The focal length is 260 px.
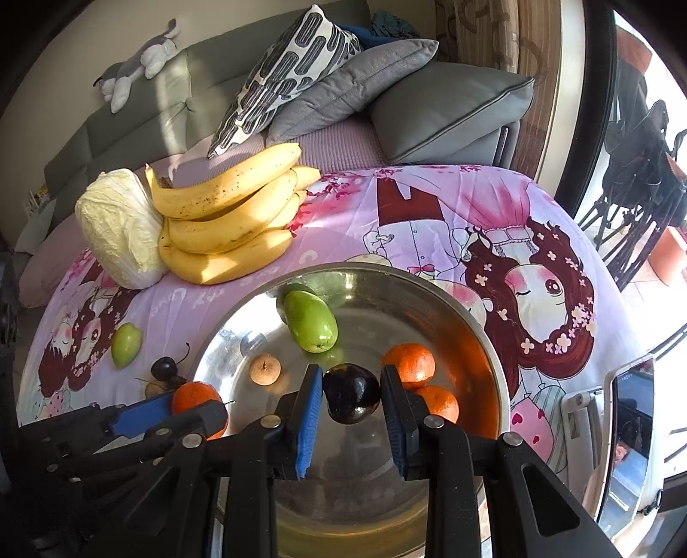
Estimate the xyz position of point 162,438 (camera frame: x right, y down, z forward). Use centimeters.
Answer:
(-7.6, 5.5, 7.7)

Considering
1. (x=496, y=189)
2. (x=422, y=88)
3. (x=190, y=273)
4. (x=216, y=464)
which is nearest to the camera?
(x=216, y=464)

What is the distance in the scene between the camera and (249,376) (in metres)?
0.207

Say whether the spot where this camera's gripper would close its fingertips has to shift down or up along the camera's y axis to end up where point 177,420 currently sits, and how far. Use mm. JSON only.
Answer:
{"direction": "down", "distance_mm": 21}

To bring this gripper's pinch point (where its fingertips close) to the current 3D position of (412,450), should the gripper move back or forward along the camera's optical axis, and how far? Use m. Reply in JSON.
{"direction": "back", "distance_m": 0.058}

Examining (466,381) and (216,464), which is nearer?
(216,464)

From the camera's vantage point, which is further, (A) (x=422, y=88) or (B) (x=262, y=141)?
(B) (x=262, y=141)

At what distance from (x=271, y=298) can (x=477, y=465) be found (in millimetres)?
198

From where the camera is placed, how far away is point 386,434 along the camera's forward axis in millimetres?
172

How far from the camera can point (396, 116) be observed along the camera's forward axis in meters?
0.385

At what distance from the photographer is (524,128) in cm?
39.9

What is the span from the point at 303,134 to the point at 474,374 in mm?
545

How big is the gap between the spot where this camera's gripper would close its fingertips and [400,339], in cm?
9.3

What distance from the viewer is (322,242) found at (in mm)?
291

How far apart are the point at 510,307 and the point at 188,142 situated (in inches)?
47.98

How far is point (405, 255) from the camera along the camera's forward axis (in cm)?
26.2

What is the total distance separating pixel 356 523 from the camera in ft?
0.442

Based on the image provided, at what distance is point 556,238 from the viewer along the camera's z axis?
0.816 feet

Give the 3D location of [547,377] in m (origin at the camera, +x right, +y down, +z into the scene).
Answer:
(0.165, 0.062, 0.167)

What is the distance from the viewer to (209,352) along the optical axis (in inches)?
7.57

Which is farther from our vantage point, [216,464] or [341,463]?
[341,463]

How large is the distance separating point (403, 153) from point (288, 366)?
1.218 feet

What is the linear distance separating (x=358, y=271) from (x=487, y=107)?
0.364m

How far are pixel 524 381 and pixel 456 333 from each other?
7.3cm

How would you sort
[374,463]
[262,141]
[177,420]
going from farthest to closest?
[262,141]
[374,463]
[177,420]

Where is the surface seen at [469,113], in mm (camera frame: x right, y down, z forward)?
(192, -302, 308)

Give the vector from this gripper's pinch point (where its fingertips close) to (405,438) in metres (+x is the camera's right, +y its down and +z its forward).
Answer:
(0.017, 0.007, -0.055)
